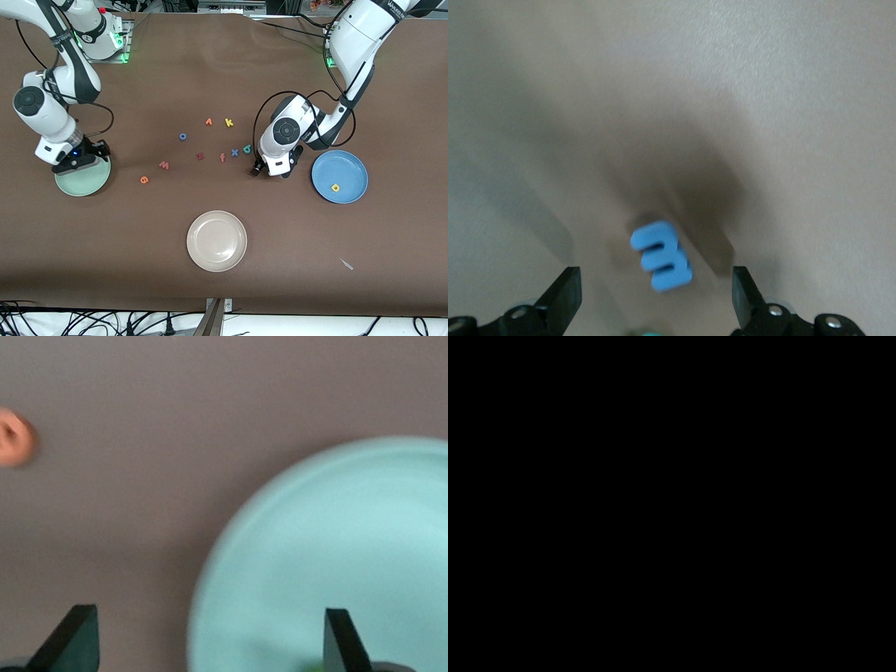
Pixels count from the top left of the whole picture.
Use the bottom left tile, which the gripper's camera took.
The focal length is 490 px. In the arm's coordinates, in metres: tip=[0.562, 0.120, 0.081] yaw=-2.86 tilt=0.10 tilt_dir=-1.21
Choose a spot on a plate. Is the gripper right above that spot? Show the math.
Plate: at (432, 549)
Spot straight below the gripper: (222, 577)
Gap right in the picture ≈ 0.103 m
Gap up in the picture ≈ 0.009 m
Picture right, in the arm's axes = (cos(yaw), sin(yaw)) = (cos(-2.86), sin(-2.86)) = (-0.961, -0.278)
Picture up, in the arm's axes = (-sin(yaw), cos(yaw)) = (0.278, -0.961)
Move = gap right · picture right + gap up · picture up = 0.103 · (-0.961, -0.278) + 0.009 · (0.278, -0.961) = (-0.096, -0.037) m
Goal = tip + move = (0.562, 0.120) + (-0.096, -0.037) = (0.466, 0.083) m
Length of the move = √((-0.096)² + (-0.037)²) = 0.103 m
Lined up (within 0.02 m)? 0.103 ≥ 0.02, so no
